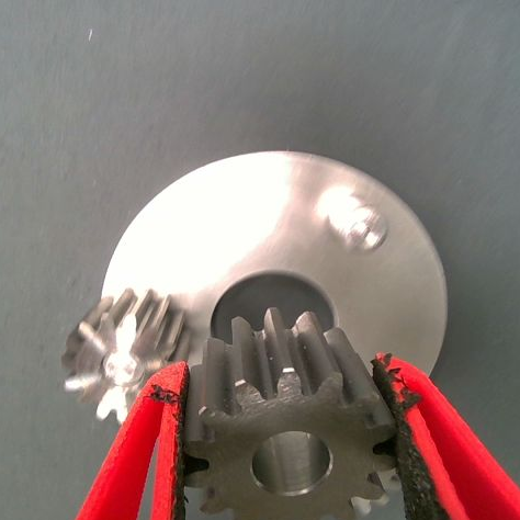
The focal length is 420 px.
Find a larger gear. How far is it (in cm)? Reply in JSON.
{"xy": [289, 417], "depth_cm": 7.6}
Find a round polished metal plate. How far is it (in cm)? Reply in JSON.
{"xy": [303, 216], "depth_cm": 15.7}
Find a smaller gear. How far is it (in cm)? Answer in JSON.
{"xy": [127, 337], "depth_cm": 14.2}
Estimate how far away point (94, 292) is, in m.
0.172
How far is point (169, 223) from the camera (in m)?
0.159
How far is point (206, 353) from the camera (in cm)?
8.9
